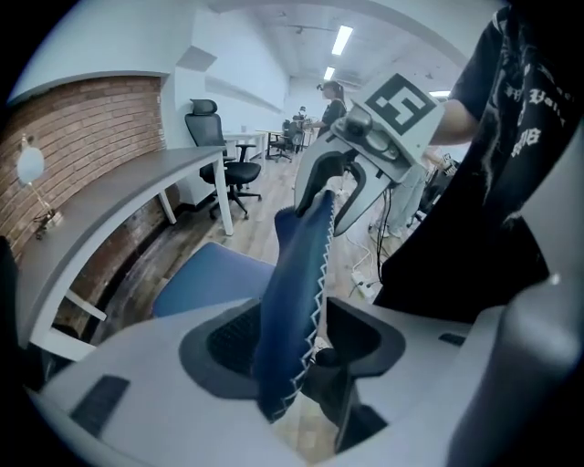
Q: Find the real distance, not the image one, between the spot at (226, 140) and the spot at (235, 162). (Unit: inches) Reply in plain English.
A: Taking depth into account, the spot at (226, 140) and the spot at (235, 162) are 16.9 inches apart.
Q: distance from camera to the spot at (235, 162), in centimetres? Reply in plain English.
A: The camera is separated from the spot at (235, 162) by 136.3 centimetres.
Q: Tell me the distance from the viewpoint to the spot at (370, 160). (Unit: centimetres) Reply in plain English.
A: In this image, the depth of the spot at (370, 160) is roughly 13.5 centimetres.
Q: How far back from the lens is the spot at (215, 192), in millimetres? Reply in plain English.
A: The spot at (215, 192) lies at roughly 1571 millimetres from the camera.
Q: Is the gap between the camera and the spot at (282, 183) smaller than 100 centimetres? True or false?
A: False.
